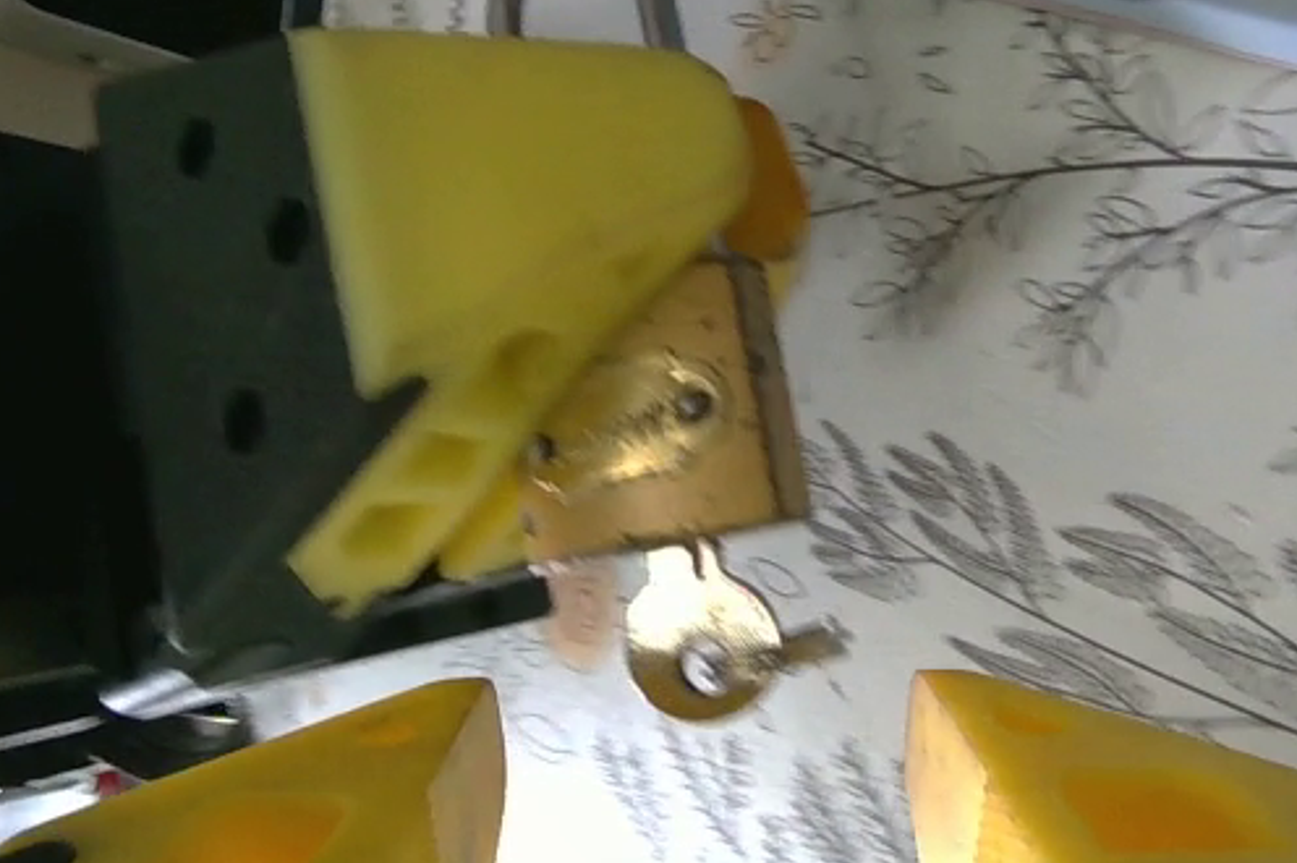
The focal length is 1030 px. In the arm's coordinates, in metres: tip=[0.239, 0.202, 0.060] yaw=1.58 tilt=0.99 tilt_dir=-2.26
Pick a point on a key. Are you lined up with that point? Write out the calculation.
Key: at (699, 636)
Going straight down, the gripper lands at: (730, 717)
Error right in the picture ≈ -0.003 m
Error up in the picture ≈ 0.007 m
Picture right, in the arm's axes = (cos(yaw), sin(yaw)) = (cos(1.58), sin(1.58)) = (-0.009, 1.000)
Picture up, in the arm's axes = (-sin(yaw), cos(yaw)) = (-1.000, -0.009)
Move = error right · picture right + error up · picture up = -0.003 · (-0.009, 1.000) + 0.007 · (-1.000, -0.009) = (-0.007, -0.003) m
Target = tip + move = (0.239, 0.202) + (-0.007, -0.003) = (0.232, 0.199) m
Distance to move = √((-0.007)² + (-0.003)²) = 0.008 m
Lined up (within 0.02 m)? 0.008 < 0.02, so yes
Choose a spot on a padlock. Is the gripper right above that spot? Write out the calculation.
Padlock: at (660, 427)
Going straight down, the gripper lands at: (730, 717)
Error right in the picture ≈ -0.001 m
Error up in the picture ≈ 0.027 m
Picture right, in the arm's axes = (cos(yaw), sin(yaw)) = (cos(1.58), sin(1.58)) = (-0.009, 1.000)
Picture up, in the arm's axes = (-sin(yaw), cos(yaw)) = (-1.000, -0.009)
Move = error right · picture right + error up · picture up = -0.001 · (-0.009, 1.000) + 0.027 · (-1.000, -0.009) = (-0.027, -0.001) m
Target = tip + move = (0.239, 0.202) + (-0.027, -0.001) = (0.212, 0.201) m
Distance to move = √((-0.027)² + (-0.001)²) = 0.027 m
Lined up (within 0.02 m)? 0.027 ≥ 0.02, so no
